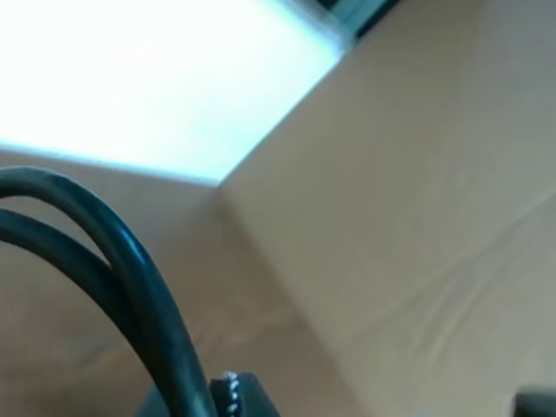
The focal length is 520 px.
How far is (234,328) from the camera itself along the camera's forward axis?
785 millimetres

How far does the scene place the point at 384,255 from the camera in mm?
925

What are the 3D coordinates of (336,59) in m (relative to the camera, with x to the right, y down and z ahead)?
(0.105, -0.277, 0.993)

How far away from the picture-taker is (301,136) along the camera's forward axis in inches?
39.97

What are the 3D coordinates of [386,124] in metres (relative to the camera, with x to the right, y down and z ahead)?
(0.185, -0.146, 0.942)

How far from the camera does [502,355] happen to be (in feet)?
2.723

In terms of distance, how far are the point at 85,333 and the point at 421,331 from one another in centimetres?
56.1

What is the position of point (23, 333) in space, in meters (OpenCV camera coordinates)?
(-0.260, 0.128, 0.496)

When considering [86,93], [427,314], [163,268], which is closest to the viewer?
[86,93]

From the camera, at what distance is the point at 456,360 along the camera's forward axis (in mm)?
859

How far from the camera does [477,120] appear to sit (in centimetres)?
87.7

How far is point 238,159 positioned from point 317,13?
32.6cm

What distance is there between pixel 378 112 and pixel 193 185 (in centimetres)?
37.1

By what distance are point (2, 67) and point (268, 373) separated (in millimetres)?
552

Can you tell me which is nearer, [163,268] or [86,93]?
[86,93]

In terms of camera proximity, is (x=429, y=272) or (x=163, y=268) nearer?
(x=163, y=268)

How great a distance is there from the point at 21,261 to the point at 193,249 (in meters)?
0.333

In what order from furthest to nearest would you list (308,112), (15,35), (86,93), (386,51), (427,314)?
1. (308,112)
2. (386,51)
3. (427,314)
4. (86,93)
5. (15,35)

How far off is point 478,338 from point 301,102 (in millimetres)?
517

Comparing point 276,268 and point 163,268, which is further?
point 276,268

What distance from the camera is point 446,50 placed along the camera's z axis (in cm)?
90.7

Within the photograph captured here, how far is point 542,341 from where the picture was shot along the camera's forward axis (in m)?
0.809

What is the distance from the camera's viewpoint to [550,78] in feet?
2.742
